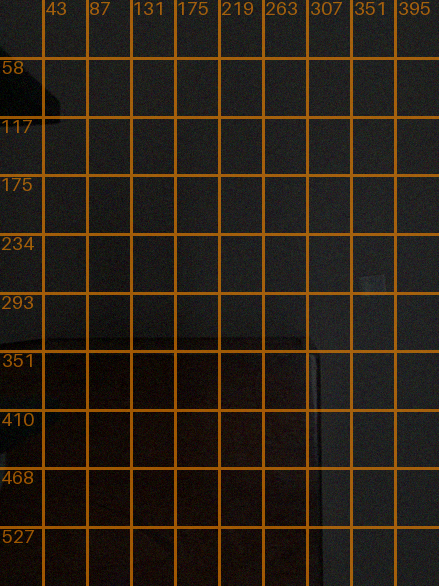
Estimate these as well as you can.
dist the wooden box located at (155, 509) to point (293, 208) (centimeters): 36.2
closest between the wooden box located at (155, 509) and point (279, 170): wooden box located at (155, 509)
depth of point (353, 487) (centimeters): 54.3
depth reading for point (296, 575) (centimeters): 34.9
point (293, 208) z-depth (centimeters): 55.9
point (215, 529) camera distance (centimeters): 35.9
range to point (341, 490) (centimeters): 54.5
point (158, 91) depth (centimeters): 58.5
